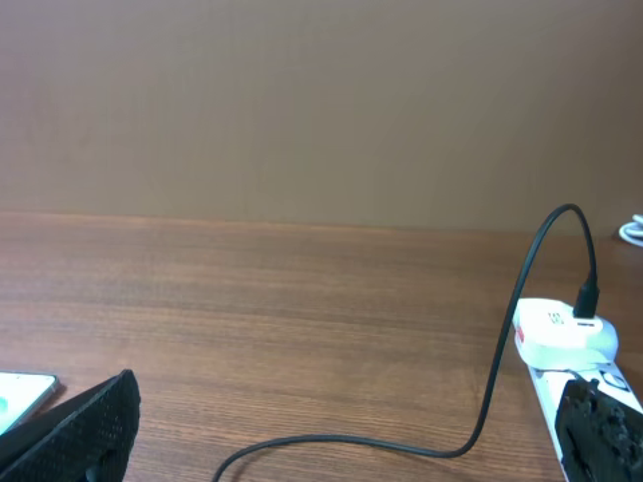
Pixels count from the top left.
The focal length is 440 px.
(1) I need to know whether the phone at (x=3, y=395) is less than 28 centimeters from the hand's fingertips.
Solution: Nope
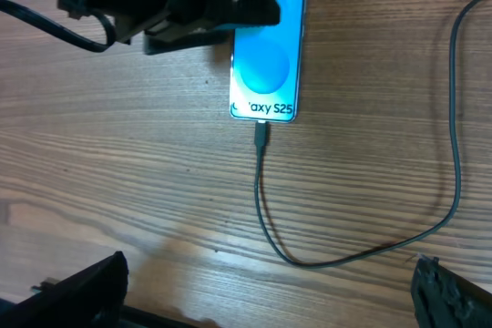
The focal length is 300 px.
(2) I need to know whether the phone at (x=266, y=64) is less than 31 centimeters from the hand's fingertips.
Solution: Yep
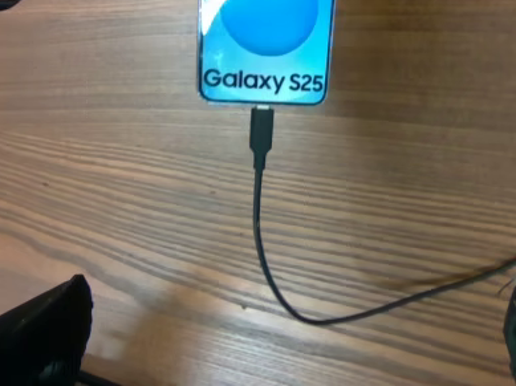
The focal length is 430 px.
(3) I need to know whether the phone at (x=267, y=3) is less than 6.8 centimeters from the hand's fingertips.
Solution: Nope
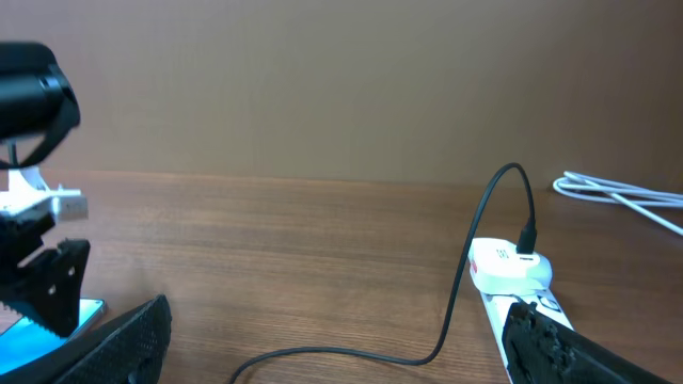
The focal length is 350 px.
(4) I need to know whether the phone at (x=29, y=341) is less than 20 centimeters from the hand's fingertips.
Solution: Nope
